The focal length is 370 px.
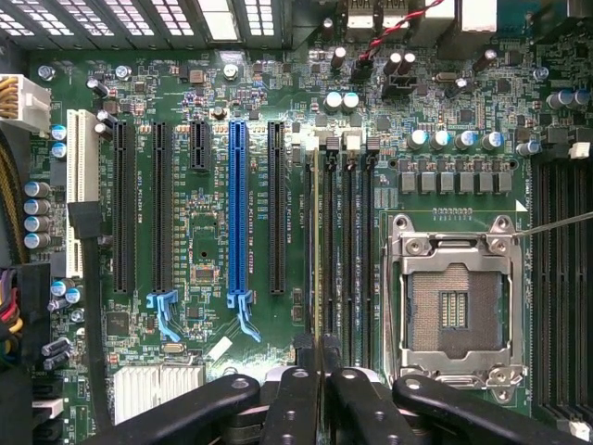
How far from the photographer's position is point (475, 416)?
0.277 feet

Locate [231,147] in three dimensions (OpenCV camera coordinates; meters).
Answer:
(-0.033, -0.041, 0.190)

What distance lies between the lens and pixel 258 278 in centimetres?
19.8

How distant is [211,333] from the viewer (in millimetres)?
198

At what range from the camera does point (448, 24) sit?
0.179m

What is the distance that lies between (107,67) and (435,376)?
24.6 centimetres

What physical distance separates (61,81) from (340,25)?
0.156 metres

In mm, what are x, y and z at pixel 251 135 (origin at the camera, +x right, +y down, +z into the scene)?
(-24, -50, 199)

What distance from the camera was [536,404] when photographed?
19.6 cm

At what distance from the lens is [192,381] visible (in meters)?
0.190

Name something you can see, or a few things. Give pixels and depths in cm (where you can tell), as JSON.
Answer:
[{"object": "board", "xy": [210, 215], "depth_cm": 19.9}, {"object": "CPU socket", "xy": [455, 305], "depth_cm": 19.8}, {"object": "ram", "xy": [316, 244]}]

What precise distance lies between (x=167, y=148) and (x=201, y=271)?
0.069 meters

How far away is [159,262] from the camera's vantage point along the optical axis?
19.5 centimetres

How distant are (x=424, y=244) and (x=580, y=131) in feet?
0.347

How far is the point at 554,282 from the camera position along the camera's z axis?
197 mm
